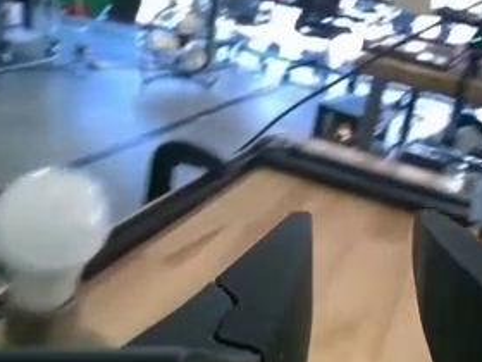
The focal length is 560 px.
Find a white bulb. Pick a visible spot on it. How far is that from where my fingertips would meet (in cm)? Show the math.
Where the fingertips would meet: pixel (367, 241), depth ~ 11.0 cm
White bulb: pixel (49, 218), depth ~ 28.6 cm
Forward = object depth - fingertip depth = 28.6 - 11.0 = 17.6 cm
Right of the fingertips ~ -14.7 cm
Down from the fingertips ~ 1.9 cm
Straight-line distance = sqrt(forward**2 + right**2 + down**2) = sqrt(17.6**2 + (-14.7)**2 + 1.9**2) = 23.0 cm
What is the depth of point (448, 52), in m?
2.06
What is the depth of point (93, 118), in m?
3.39
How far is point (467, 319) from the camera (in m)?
0.08
